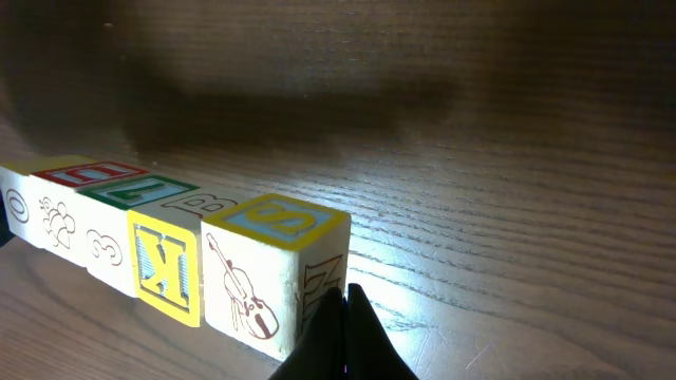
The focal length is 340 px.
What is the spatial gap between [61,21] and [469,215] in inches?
9.32

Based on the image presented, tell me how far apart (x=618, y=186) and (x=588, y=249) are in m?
0.027

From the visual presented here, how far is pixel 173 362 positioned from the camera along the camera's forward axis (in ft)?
0.752

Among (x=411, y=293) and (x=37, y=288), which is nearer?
(x=411, y=293)

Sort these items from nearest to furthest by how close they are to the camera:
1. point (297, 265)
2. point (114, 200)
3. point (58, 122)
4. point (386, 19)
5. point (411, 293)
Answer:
1. point (297, 265)
2. point (114, 200)
3. point (386, 19)
4. point (411, 293)
5. point (58, 122)

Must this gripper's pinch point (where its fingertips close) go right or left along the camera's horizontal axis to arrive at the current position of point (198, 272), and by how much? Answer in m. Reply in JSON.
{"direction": "left", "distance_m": 0.037}

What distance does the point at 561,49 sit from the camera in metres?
0.124

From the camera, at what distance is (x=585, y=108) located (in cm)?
12.6

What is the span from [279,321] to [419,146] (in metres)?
0.095

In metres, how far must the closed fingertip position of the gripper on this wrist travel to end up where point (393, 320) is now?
0.088

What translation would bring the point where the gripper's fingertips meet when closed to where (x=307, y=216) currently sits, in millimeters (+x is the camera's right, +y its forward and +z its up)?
(-8, 3, 27)

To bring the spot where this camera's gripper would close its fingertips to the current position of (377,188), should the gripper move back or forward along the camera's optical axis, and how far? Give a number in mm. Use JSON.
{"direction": "forward", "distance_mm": 62}

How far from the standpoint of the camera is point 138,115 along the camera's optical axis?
0.613 ft

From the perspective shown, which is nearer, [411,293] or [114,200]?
[114,200]

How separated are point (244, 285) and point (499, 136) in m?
0.112

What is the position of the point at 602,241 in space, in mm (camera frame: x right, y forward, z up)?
(107, 135, -21)

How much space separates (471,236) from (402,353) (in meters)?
0.072

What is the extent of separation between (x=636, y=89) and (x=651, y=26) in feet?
0.066

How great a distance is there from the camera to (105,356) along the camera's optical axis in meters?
0.251

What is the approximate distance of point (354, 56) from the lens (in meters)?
0.146

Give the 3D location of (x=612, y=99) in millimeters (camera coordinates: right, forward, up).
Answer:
(101, 123, 32)

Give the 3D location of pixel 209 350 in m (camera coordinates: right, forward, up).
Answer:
(-0.079, 0.216, -0.103)

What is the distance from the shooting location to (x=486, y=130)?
138mm

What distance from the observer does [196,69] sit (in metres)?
0.169

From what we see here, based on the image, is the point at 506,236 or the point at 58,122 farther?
the point at 58,122

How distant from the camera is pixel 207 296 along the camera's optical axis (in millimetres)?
95

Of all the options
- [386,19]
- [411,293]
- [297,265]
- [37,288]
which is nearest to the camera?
[297,265]
